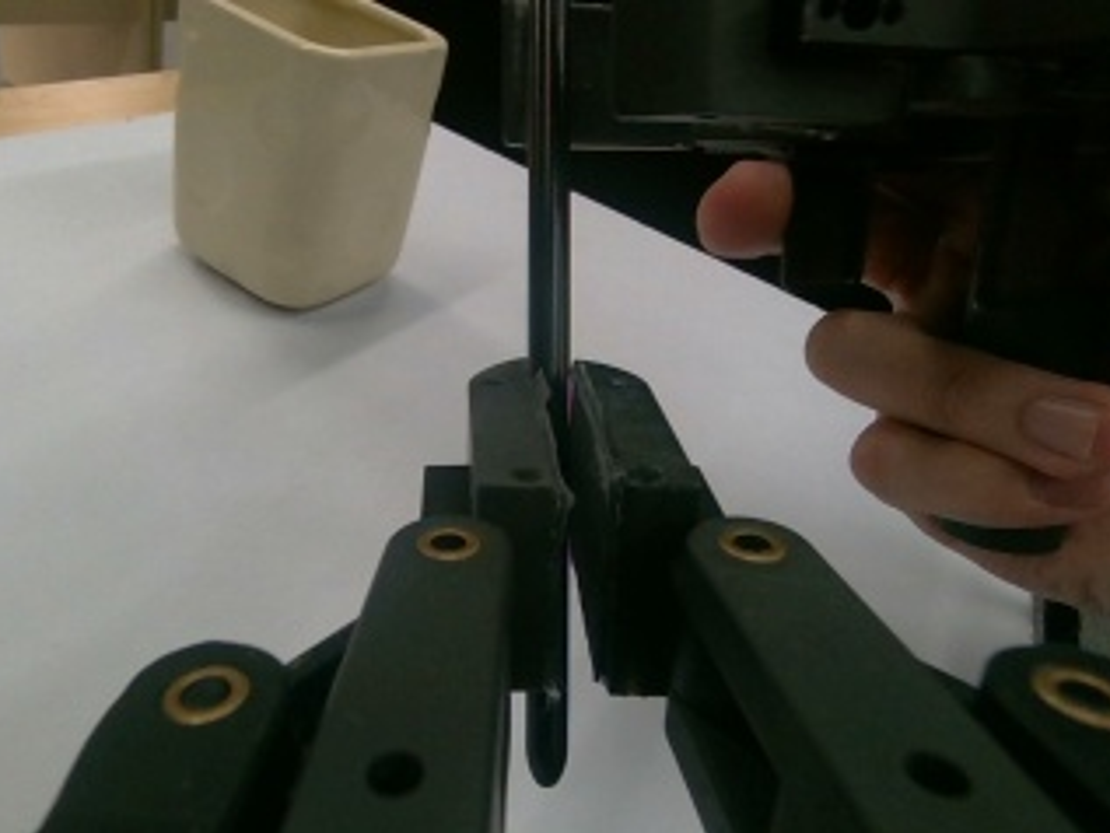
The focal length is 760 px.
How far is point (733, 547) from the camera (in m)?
0.07
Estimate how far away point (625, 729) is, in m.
0.21
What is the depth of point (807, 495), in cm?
31.6
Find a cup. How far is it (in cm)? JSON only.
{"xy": [309, 82], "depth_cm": 25.7}
